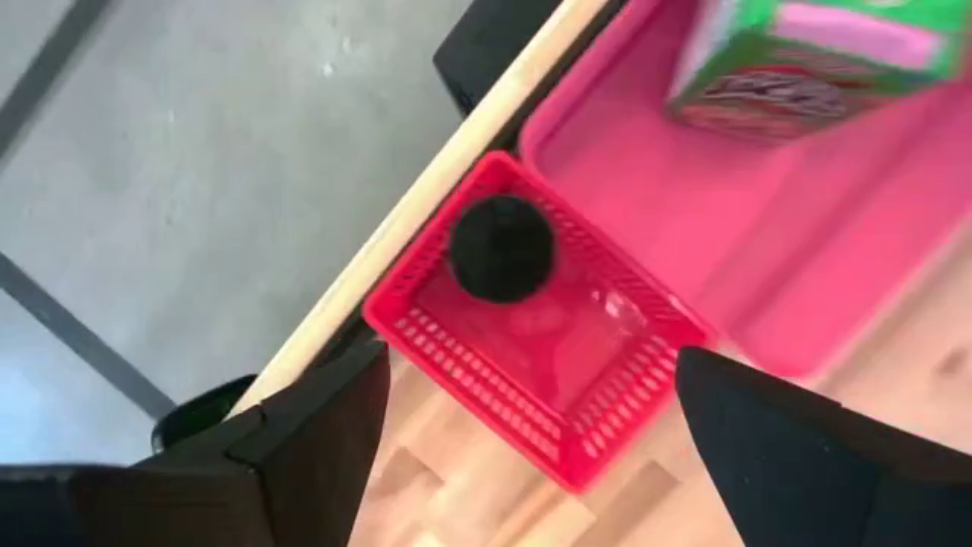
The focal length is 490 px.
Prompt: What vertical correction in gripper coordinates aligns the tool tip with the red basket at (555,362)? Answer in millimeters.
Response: Down by 101 mm.

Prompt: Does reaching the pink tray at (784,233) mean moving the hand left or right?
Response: Right.

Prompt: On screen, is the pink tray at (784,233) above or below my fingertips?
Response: Above.

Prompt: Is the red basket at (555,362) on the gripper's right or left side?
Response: Right.

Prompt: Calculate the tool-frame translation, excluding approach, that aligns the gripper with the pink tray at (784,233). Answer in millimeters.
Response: Right by 167 mm, then down by 20 mm.

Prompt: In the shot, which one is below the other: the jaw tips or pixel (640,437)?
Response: Pixel (640,437).

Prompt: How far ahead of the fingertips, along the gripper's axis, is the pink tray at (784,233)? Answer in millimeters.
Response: Approx. 192 mm.

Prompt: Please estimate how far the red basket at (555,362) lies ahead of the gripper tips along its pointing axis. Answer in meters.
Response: Approx. 0.18 m.

